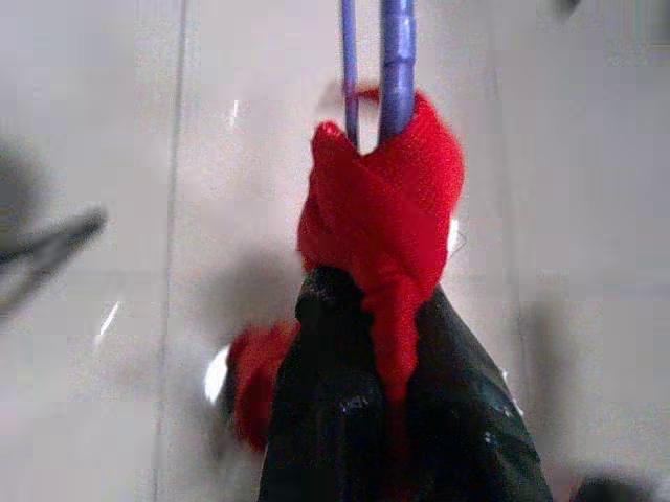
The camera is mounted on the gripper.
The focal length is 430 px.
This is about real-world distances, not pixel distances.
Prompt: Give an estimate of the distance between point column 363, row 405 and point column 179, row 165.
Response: ~64.8 cm

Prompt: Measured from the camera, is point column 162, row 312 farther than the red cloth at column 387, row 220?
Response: Yes

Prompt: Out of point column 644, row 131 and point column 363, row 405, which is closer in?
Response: Point column 363, row 405

